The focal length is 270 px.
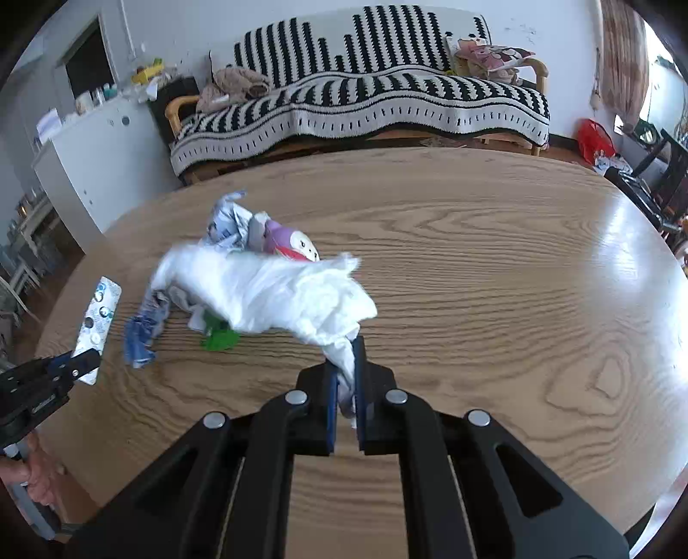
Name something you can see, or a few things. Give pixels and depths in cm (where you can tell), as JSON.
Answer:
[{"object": "purple-pink pouch", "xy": [288, 241], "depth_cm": 18.5}, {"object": "silver wrapper", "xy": [98, 318]}, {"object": "crumpled white tissue", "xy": [275, 297]}]

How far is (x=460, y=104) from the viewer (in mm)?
727

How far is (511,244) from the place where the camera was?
222mm

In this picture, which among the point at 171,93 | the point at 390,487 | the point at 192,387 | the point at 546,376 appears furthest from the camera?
the point at 171,93

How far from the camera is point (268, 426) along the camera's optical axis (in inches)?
2.43

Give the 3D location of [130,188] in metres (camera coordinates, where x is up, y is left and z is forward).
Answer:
(0.531, 1.211, 1.043)

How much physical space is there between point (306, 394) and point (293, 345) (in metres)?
0.120

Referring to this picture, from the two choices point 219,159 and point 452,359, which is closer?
point 452,359

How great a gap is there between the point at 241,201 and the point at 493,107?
0.964 m

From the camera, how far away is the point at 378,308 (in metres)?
0.203

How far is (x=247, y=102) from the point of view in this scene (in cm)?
87.5

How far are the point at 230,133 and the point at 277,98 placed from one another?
0.762 feet

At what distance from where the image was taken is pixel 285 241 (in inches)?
7.26

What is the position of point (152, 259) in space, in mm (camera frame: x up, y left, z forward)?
(35, 281, 309)

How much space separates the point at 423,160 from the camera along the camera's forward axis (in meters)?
0.353

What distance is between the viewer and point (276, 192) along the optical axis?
34.9 centimetres

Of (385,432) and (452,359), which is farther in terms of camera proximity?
(452,359)

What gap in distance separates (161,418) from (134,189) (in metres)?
1.539
